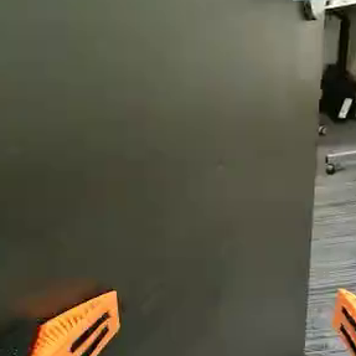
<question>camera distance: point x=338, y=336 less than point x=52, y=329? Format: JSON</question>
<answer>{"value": false}</answer>
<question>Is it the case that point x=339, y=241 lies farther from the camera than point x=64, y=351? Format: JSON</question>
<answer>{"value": true}</answer>
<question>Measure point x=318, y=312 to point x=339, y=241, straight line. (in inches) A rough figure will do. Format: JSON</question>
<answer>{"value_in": 16}</answer>
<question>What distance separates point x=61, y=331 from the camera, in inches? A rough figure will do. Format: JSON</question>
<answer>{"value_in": 5}</answer>
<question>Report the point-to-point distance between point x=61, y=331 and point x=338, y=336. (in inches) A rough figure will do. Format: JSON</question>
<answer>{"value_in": 43}</answer>
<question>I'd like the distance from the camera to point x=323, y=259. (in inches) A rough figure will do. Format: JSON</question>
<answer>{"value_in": 48}</answer>
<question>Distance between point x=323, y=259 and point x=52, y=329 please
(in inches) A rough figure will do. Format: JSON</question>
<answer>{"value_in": 52}</answer>
